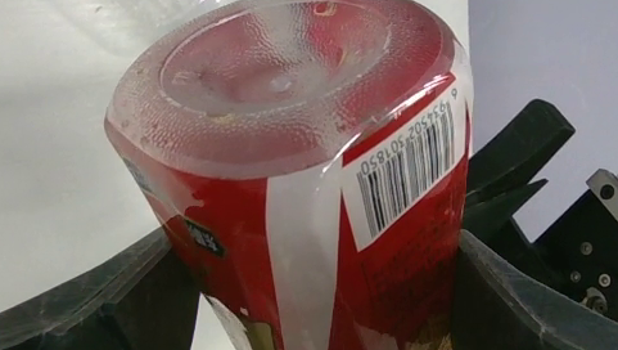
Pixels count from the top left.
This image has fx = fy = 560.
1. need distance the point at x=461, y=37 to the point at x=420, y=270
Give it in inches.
25 inches
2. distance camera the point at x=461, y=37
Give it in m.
0.69 meters
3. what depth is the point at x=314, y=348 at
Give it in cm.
12 centimeters
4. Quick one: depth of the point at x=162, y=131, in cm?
10 centimeters
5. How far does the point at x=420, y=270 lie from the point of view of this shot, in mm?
115 millimeters
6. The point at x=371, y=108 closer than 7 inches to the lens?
Yes
